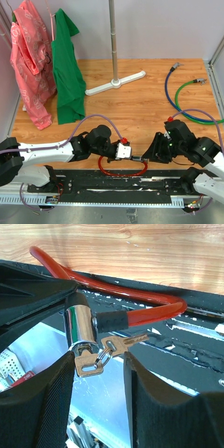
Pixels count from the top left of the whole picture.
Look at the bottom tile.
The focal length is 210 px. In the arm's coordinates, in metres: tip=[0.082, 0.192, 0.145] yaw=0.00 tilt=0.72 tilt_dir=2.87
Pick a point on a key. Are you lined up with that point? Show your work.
Key: at (89, 365)
Spot straight below the gripper: (99, 356)
Offset right in the image ≈ 0.001 m
Offset up in the image ≈ 0.001 m
Image right, in the arm's axes = (cos(yaw), sin(yaw)) = (cos(0.00), sin(0.00)) = (1.000, 0.000)
Image up, in the arm's axes = (-sin(yaw), cos(yaw)) = (0.000, 1.000)
Move = offset right × image right + offset up × image up = 0.001 × (1.000, 0.000) + 0.001 × (0.000, 1.000) = (0.001, 0.001) m
Goal = tip + move = (0.082, 0.192) + (0.001, 0.001) = (0.083, 0.193) m
Length of the move = √(0.001² + 0.001²) = 0.001 m
Lined up (within 0.02 m)? 0.001 < 0.02, so yes
